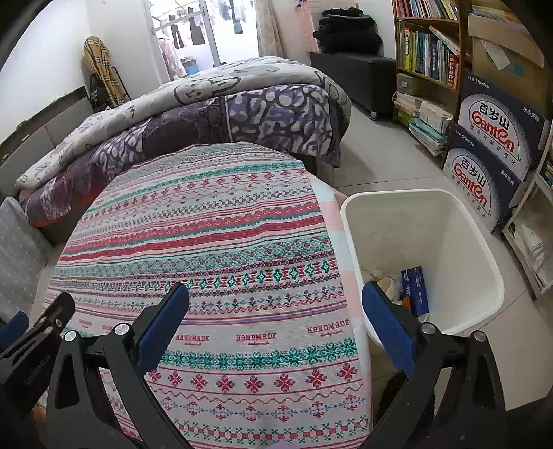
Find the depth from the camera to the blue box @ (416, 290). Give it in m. I'd say 0.356 m.
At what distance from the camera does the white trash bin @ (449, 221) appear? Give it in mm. 280 mm, roughly.
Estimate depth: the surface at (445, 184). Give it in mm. 653 mm or so.
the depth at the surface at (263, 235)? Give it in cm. About 27.0 cm from the camera.
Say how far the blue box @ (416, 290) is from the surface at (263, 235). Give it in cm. approx 34.0 cm
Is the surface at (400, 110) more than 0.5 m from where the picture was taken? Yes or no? yes
